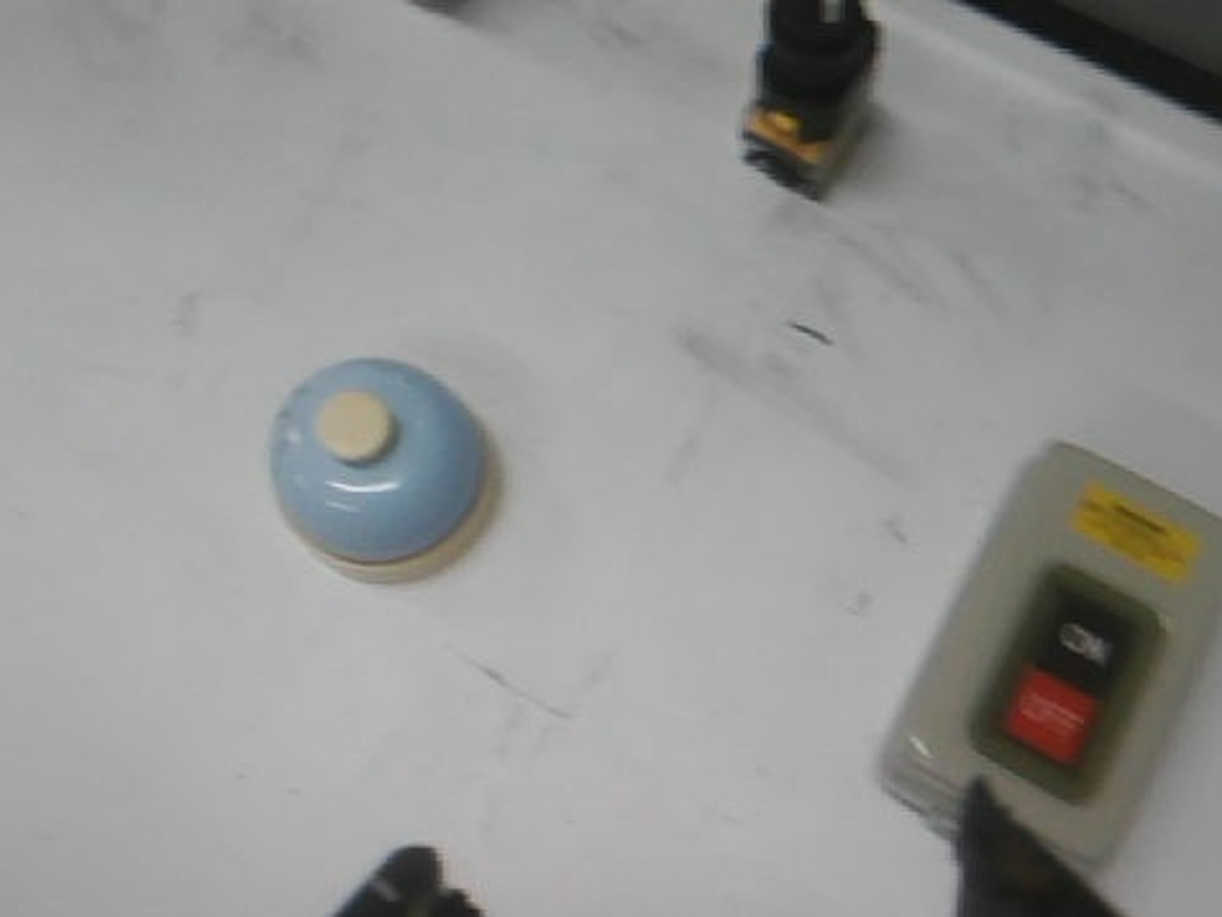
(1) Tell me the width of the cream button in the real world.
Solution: roughly 0.02 m
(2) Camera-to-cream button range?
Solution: roughly 0.33 m
